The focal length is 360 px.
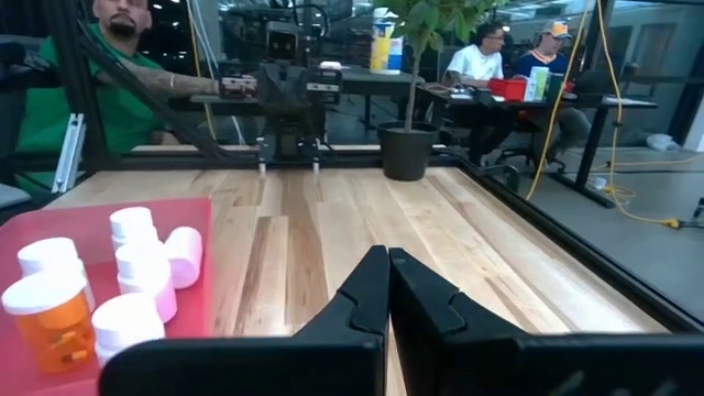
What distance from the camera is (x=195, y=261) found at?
0.36 m

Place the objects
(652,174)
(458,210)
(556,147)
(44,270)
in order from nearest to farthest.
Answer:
(44,270)
(458,210)
(556,147)
(652,174)

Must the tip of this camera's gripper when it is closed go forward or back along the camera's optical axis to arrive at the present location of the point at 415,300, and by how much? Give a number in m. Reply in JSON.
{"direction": "back", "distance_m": 0.037}

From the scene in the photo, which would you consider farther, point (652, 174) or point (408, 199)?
point (652, 174)

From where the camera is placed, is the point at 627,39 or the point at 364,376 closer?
the point at 364,376

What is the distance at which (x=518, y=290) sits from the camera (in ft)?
1.27

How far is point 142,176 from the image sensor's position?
26.13 inches

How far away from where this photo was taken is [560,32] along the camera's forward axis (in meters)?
2.65

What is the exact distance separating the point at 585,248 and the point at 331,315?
0.48 meters

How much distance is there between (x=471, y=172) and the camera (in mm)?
746

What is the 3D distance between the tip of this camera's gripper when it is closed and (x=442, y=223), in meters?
0.44

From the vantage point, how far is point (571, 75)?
282.7 centimetres

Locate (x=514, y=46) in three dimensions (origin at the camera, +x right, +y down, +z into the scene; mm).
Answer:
(1349, -1317, 3084)

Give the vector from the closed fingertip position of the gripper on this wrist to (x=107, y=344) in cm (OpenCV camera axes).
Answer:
(-16.8, 7.4, 11.0)

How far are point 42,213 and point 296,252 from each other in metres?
0.27

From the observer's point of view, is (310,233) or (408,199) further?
(408,199)

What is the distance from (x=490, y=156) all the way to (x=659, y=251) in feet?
5.67

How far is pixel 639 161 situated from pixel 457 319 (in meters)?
5.11

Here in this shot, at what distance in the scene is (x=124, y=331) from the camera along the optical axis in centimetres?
21.9

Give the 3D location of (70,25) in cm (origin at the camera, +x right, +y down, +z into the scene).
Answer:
(-46.6, -27.7, 56.6)

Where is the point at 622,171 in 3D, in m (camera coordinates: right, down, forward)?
(2.867, -0.288, 3.847)

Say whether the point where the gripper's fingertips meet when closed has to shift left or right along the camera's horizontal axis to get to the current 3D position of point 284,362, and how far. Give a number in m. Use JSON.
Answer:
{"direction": "left", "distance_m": 0.018}

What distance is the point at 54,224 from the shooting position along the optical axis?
374mm

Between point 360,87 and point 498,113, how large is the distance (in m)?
2.23

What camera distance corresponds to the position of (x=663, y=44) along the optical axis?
3.98 meters

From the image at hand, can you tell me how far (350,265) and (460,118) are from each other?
284.0 centimetres

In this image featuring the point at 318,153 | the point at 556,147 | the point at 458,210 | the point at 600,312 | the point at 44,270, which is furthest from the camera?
the point at 556,147
